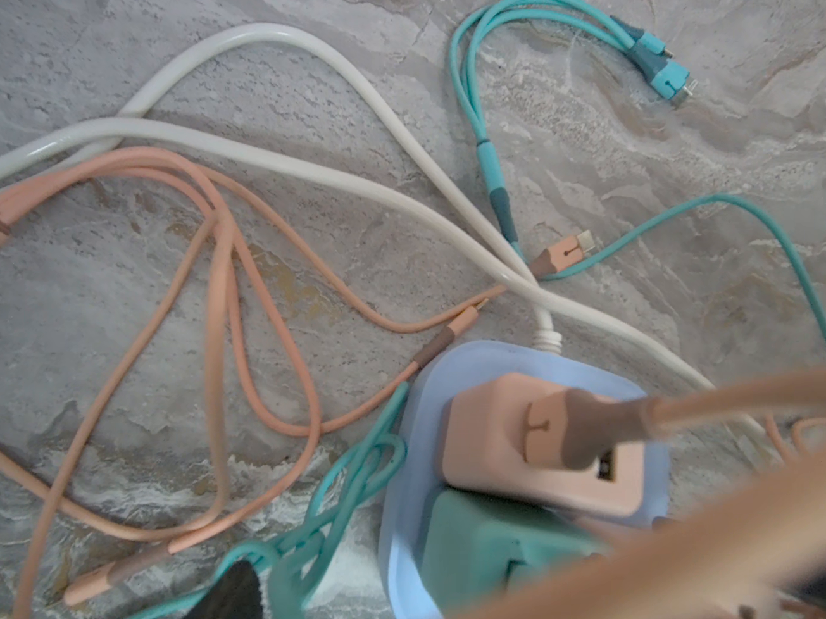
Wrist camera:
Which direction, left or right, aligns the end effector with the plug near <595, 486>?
right
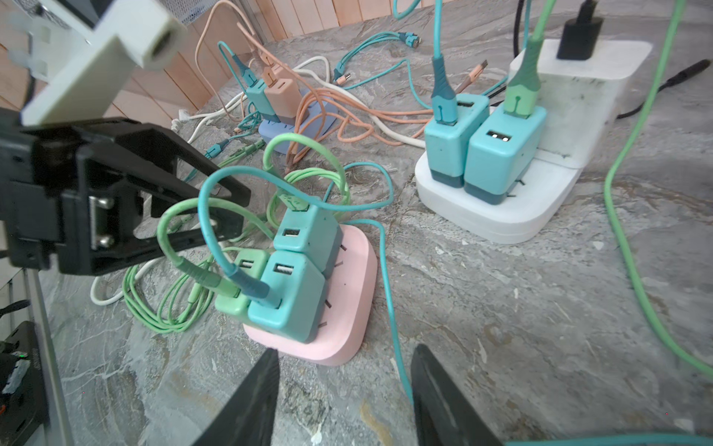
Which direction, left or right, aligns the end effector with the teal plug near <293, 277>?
left
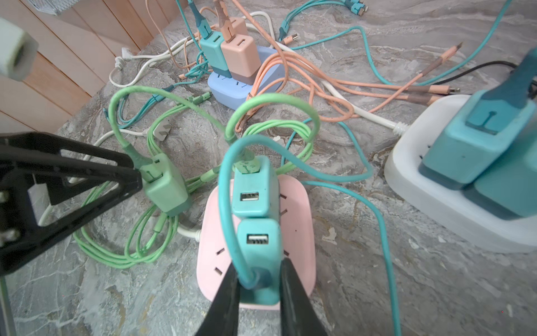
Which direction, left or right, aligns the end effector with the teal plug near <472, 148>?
right
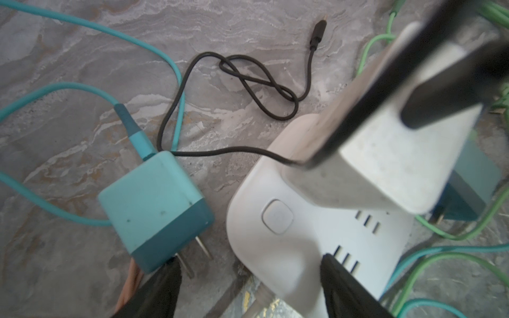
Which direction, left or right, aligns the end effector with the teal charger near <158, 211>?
left
